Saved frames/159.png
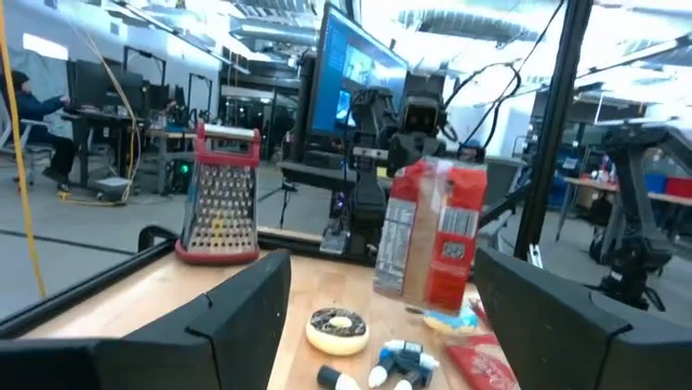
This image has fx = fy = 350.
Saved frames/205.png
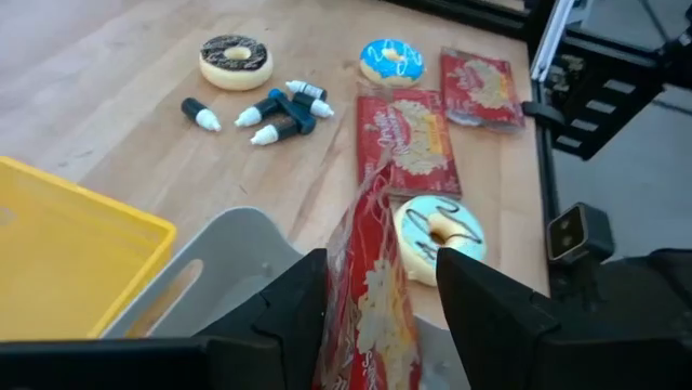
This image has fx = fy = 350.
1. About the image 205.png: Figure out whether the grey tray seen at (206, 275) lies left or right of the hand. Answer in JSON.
{"estimate": "left"}
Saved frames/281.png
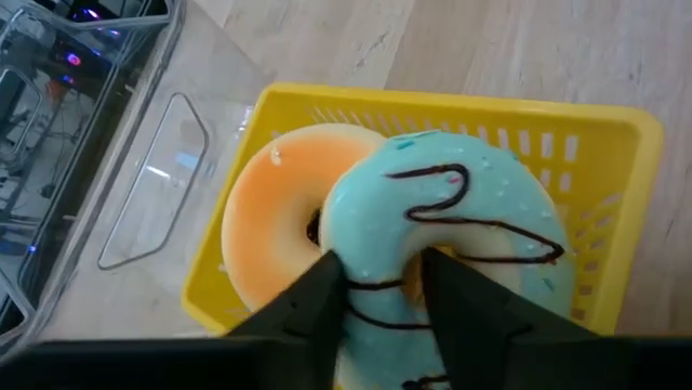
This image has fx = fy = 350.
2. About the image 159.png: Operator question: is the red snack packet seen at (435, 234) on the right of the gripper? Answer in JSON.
{"estimate": true}
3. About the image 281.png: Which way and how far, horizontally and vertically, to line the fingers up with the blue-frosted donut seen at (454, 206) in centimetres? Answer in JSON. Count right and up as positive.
{"right_cm": 1.7, "up_cm": 2.3}
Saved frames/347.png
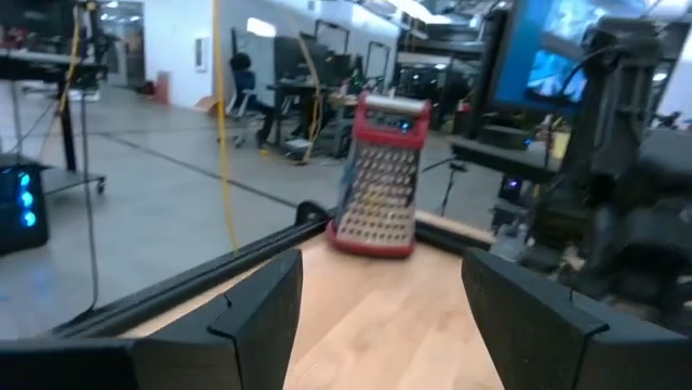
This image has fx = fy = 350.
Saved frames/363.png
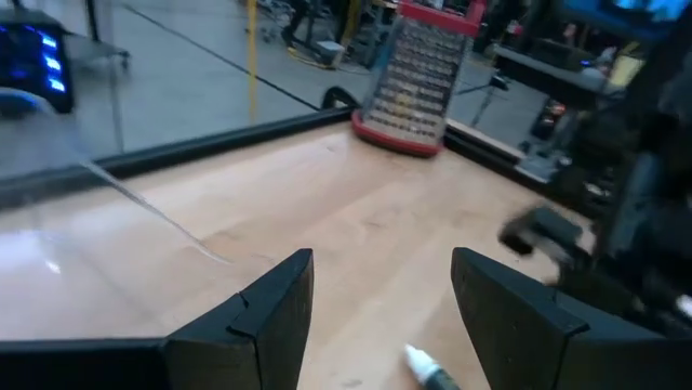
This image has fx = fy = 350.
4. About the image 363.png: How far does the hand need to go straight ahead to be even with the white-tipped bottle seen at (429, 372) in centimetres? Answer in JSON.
{"estimate_cm": 8.7}
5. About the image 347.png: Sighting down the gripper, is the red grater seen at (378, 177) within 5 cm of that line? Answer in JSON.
{"estimate": false}
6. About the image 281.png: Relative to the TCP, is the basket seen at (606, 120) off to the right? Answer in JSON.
{"estimate": true}
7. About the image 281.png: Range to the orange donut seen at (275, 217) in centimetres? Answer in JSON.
{"estimate_cm": 12.9}
